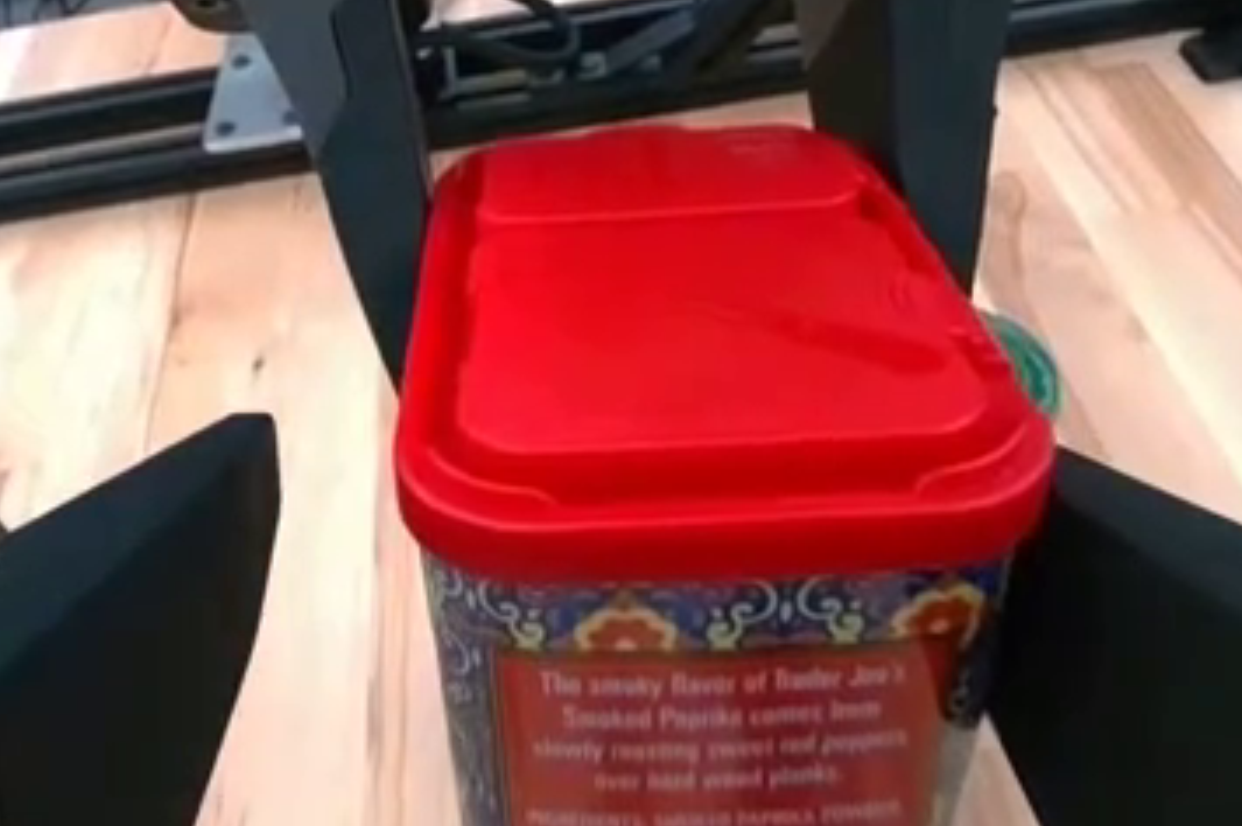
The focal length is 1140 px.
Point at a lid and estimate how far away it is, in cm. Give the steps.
Pixel: (718, 404)
Endpoints: (411, 353), (998, 353)
Apparent span = 998 - 411 = 587 px
Actual span ≈ 4.3 cm
Depth = focal length · actual span / apparent span = 1140 · 4.3 / 587 = 8.4 cm
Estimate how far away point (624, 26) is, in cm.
53.6
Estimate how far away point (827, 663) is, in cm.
8.0
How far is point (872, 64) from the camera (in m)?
0.125
